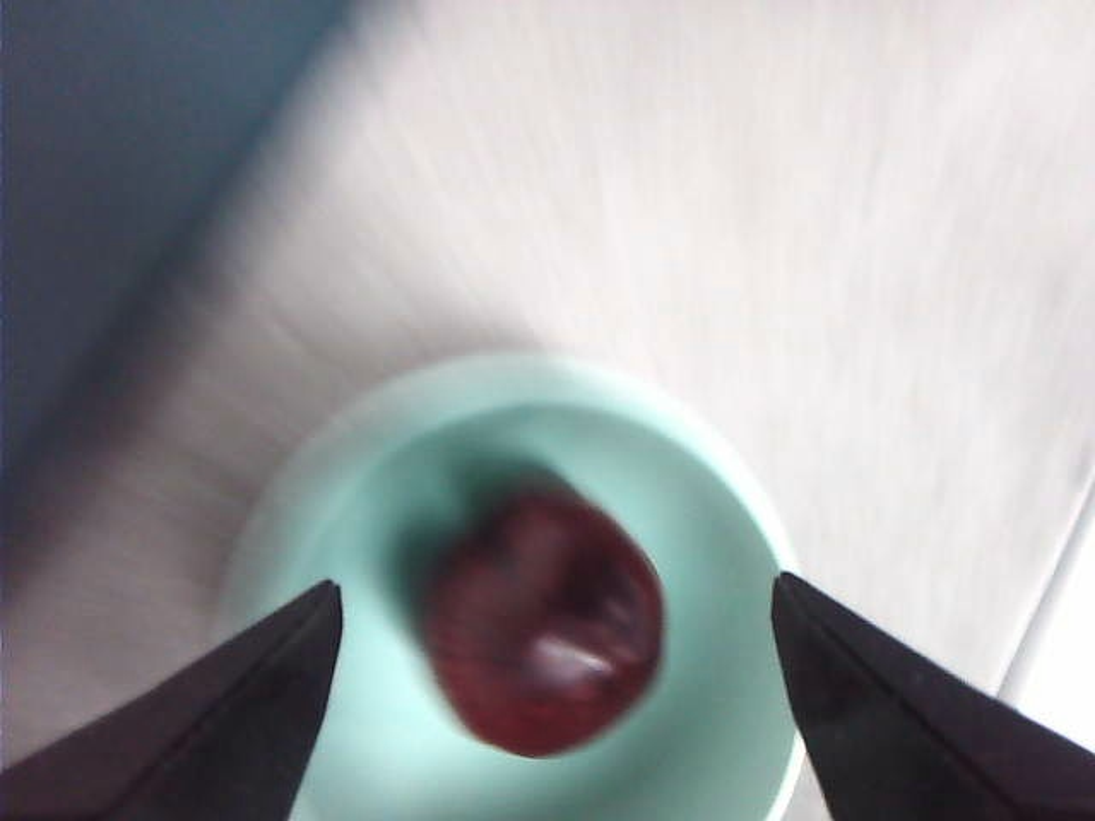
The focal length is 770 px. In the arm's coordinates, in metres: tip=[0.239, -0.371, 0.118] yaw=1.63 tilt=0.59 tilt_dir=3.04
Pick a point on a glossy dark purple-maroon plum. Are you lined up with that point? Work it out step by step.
Glossy dark purple-maroon plum: pixel (544, 597)
Spot straight below the gripper: (543, 595)
Error right in the image ≈ 0.000 m
Error up in the image ≈ -0.001 m
Image right, in the arm's axes = (cos(yaw), sin(yaw)) = (cos(1.63), sin(1.63)) = (-0.059, 0.998)
Image up, in the arm's axes = (-sin(yaw), cos(yaw)) = (-0.998, -0.059)
Move = error right × image right + error up × image up = 0.000 × (-0.059, 0.998) + (-0.001) × (-0.998, -0.059) = (0.001, 0.000) m
Target = tip + move = (0.239, -0.371) + (0.001, 0.000) = (0.240, -0.371) m
Distance to move = √(0.001² + 0.000²) = 0.001 m
Lined up (within 0.02 m)? 0.001 < 0.02, so yes
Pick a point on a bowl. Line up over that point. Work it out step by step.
Bowl: pixel (724, 736)
Spot straight below the gripper: (543, 595)
Error right in the image ≈ 0.047 m
Error up in the image ≈ -0.035 m
Image right, in the arm's axes = (cos(yaw), sin(yaw)) = (cos(1.63), sin(1.63)) = (-0.059, 0.998)
Image up, in the arm's axes = (-sin(yaw), cos(yaw)) = (-0.998, -0.059)
Move = error right × image right + error up × image up = 0.047 × (-0.059, 0.998) + (-0.035) × (-0.998, -0.059) = (0.032, 0.049) m
Target = tip + move = (0.239, -0.371) + (0.032, 0.049) = (0.271, -0.322) m
Distance to move = √(0.032² + 0.049²) = 0.059 m
Already lined up (within 0.02 m)? 0.059 ≥ 0.02, so no
